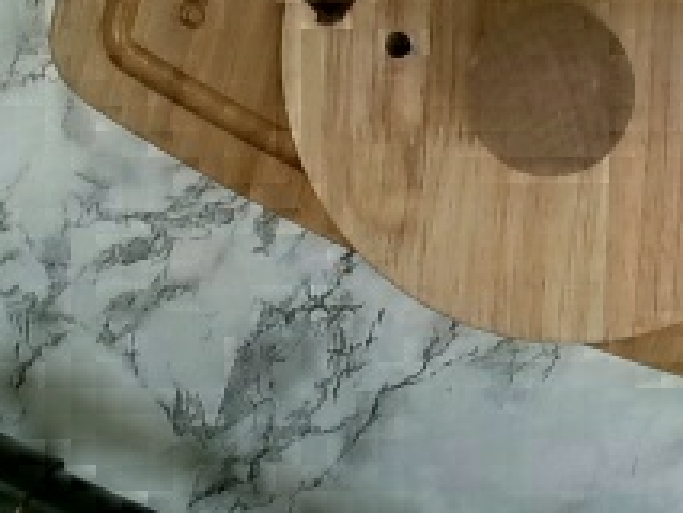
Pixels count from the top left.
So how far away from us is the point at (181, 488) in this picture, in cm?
Approximately 34.9 cm
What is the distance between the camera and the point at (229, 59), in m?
Approximately 0.280 m
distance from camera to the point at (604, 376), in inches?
Approximately 11.8 in
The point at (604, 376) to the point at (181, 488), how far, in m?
Approximately 0.149 m
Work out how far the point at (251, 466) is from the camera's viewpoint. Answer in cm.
Approximately 33.9 cm
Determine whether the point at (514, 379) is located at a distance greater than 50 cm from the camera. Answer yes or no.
No
